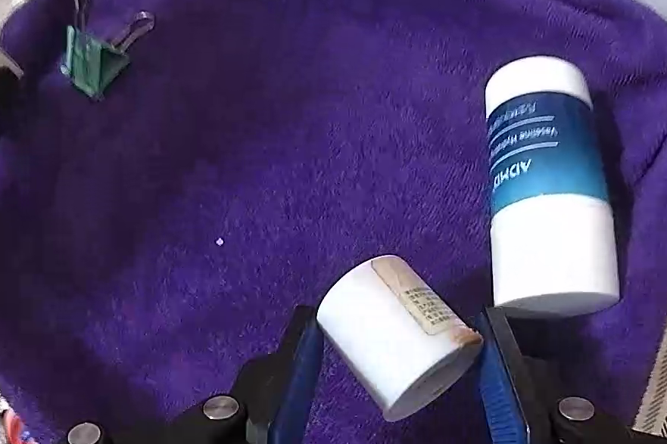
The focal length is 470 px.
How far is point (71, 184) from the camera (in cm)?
16.6
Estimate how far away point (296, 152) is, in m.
0.164
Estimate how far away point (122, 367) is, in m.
0.134
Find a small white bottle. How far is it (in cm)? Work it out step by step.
Location: (394, 338)
Opposite edges: (349, 368), (440, 299)
Size in the image = √((440 - 349)² + (368 - 299)²) = 114 px
Real size ≈ 2.6 cm
Distance from the camera = focal length × real size / size in the image = 470 × 2.6 / 114 = 10.7 cm
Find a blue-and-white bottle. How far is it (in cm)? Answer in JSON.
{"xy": [549, 187], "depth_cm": 11.7}
